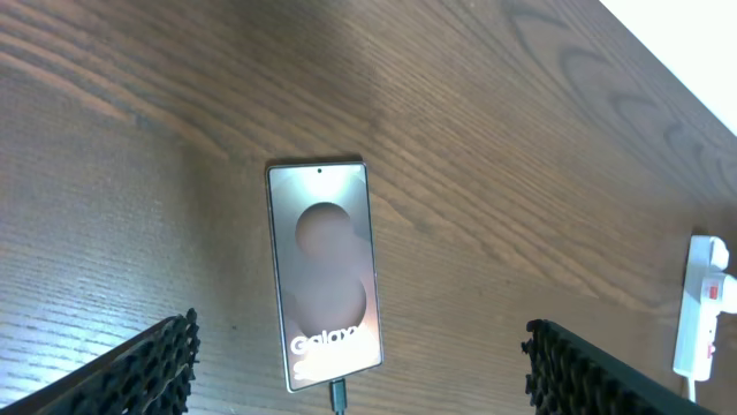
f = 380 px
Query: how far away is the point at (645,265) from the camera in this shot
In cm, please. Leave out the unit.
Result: 50.4
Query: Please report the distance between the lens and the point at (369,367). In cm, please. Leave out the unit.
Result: 29.4
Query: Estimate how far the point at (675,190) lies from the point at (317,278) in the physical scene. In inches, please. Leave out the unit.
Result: 22.2
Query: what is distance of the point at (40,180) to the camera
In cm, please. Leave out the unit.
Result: 20.8
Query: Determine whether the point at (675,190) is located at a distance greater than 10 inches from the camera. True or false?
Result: True
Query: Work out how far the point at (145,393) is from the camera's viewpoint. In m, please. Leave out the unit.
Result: 0.075
